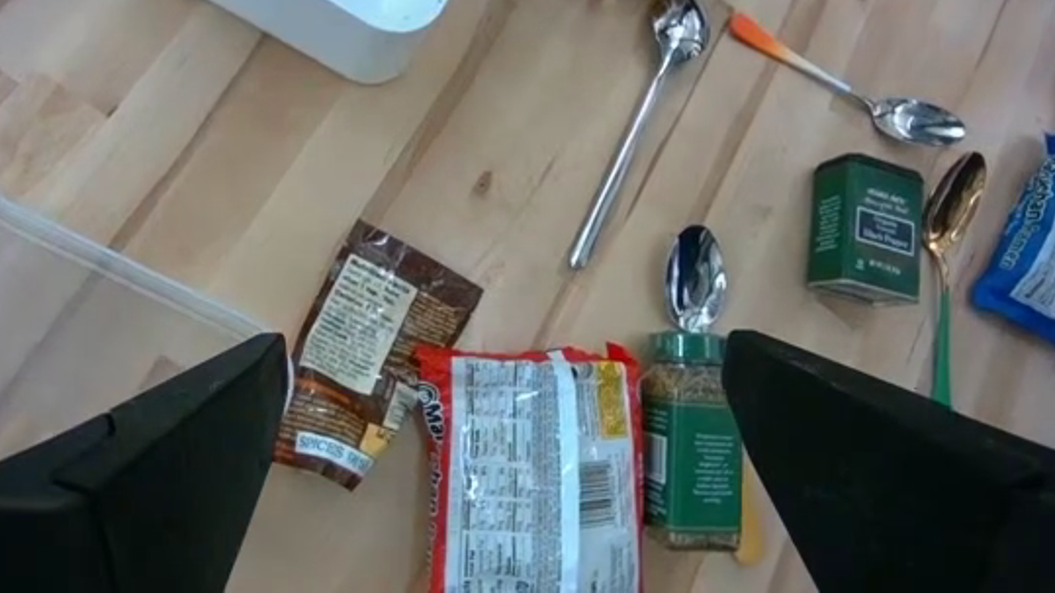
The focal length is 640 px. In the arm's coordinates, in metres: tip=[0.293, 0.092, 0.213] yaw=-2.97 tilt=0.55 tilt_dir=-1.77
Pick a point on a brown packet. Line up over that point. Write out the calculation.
Brown packet: pixel (394, 302)
Going straight down, the gripper lands at: (379, 354)
Error right in the picture ≈ 0.008 m
Error up in the picture ≈ 0.026 m
Picture right, in the arm's axes = (cos(yaw), sin(yaw)) = (cos(-2.97), sin(-2.97)) = (-0.985, -0.171)
Picture up, in the arm's axes = (-sin(yaw), cos(yaw)) = (0.171, -0.985)
Move = error right * picture right + error up * picture up = 0.008 * (-0.985, -0.171) + 0.026 * (0.171, -0.985) = (-0.003, -0.027) m
New position = tip + move = (0.293, 0.092) + (-0.003, -0.027) = (0.290, 0.065) m
Distance to move = sqrt((-0.003)^2 + (-0.027)^2) = 0.027 m
Already lined up (within 0.02 m)? 0.027 >= 0.02, so no
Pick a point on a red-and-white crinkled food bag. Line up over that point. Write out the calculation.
Red-and-white crinkled food bag: pixel (529, 413)
Going straight down, the gripper lands at: (379, 354)
Error right in the picture ≈ 0.072 m
Error up in the picture ≈ -0.030 m
Picture right, in the arm's axes = (cos(yaw), sin(yaw)) = (cos(-2.97), sin(-2.97)) = (-0.985, -0.171)
Picture up, in the arm's axes = (-sin(yaw), cos(yaw)) = (0.171, -0.985)
Move = error right * picture right + error up * picture up = 0.072 * (-0.985, -0.171) + (-0.030) * (0.171, -0.985) = (-0.076, 0.017) m
New position = tip + move = (0.293, 0.092) + (-0.076, 0.017) = (0.217, 0.109) m
Distance to move = sqrt((-0.076)^2 + 0.017^2) = 0.078 m
Already lined up (within 0.02 m)? 0.078 >= 0.02, so no
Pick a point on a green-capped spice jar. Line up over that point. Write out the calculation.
Green-capped spice jar: pixel (693, 458)
Going straight down, the gripper lands at: (379, 354)
Error right in the picture ≈ 0.154 m
Error up in the picture ≈ -0.052 m
Picture right, in the arm's axes = (cos(yaw), sin(yaw)) = (cos(-2.97), sin(-2.97)) = (-0.985, -0.171)
Picture up, in the arm's axes = (-sin(yaw), cos(yaw)) = (0.171, -0.985)
Move = error right * picture right + error up * picture up = 0.154 * (-0.985, -0.171) + (-0.052) * (0.171, -0.985) = (-0.161, 0.025) m
New position = tip + move = (0.293, 0.092) + (-0.161, 0.025) = (0.132, 0.117) m
Distance to move = sqrt((-0.161)^2 + 0.025^2) = 0.163 m
Already lined up (within 0.02 m)? 0.163 >= 0.02, so no
